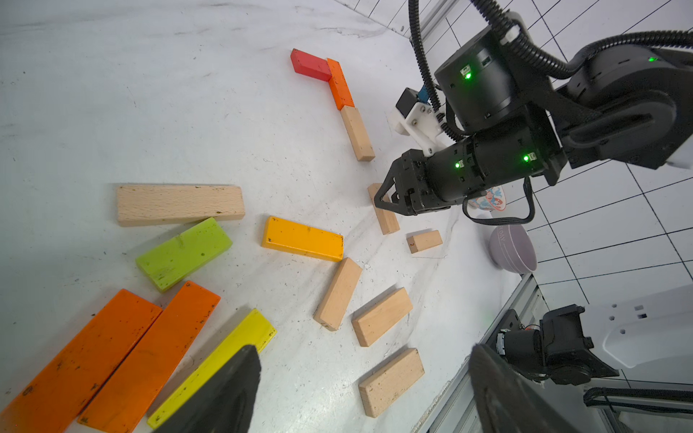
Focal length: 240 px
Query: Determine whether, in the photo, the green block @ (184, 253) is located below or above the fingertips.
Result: Above.
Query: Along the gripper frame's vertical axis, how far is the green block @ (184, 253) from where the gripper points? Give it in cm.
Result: down 2.5
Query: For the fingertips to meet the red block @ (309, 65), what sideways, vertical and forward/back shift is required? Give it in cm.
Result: left 7.5, up 11.5, forward 37.2
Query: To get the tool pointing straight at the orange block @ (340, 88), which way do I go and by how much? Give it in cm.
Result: left 2.8, up 8.4
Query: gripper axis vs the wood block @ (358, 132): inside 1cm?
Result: No.
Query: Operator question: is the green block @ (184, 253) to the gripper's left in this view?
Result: Yes.
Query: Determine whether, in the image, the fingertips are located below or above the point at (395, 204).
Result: Below.
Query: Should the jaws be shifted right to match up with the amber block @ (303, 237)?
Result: No.
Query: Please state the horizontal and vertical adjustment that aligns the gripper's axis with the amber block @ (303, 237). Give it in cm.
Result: left 6.0, down 5.1
